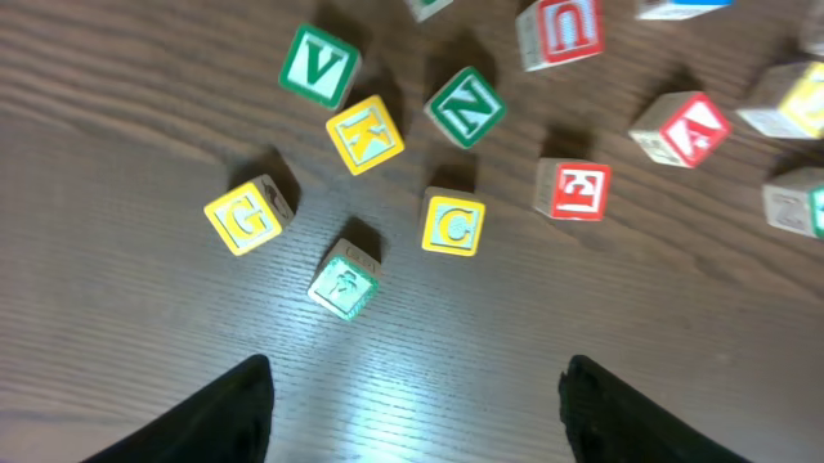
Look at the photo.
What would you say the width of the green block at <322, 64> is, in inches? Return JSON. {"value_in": 1.2}
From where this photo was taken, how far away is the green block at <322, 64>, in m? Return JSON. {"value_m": 0.198}
